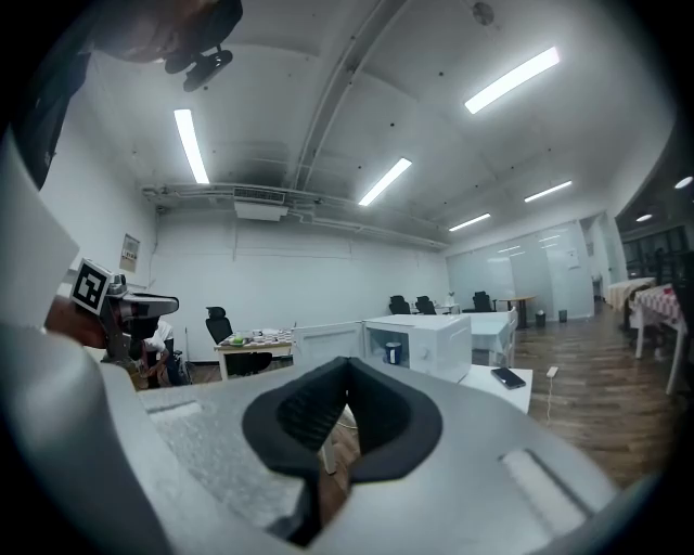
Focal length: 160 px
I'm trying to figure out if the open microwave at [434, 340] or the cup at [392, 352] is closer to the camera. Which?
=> The open microwave.
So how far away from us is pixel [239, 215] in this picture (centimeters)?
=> Approx. 285.6 cm.
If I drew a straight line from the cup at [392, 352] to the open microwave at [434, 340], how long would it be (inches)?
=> Approx. 12.9 in.
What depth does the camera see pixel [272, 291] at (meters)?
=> Approx. 3.262 m.
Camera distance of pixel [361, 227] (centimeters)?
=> Approx. 374.6 cm.
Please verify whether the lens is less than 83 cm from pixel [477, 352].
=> No.
